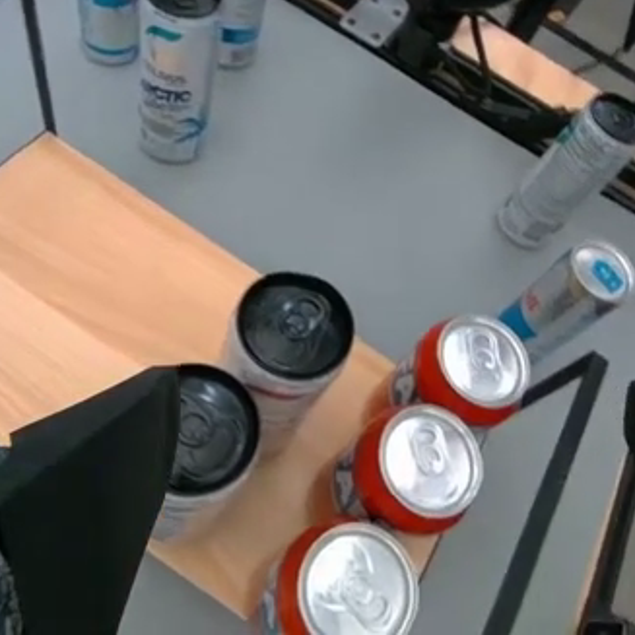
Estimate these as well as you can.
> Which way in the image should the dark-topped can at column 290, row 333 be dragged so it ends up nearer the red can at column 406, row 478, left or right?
Right.
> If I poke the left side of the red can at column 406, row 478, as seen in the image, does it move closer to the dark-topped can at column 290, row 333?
No.
